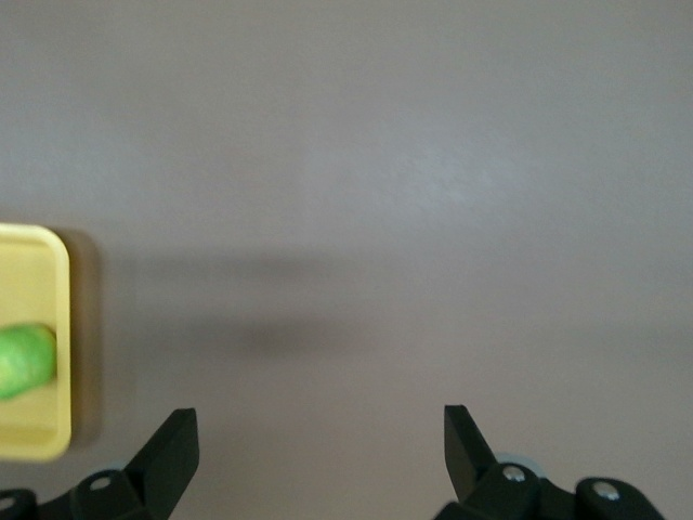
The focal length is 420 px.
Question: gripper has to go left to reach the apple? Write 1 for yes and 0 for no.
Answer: 1

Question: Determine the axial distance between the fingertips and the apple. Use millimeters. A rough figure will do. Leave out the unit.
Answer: 260

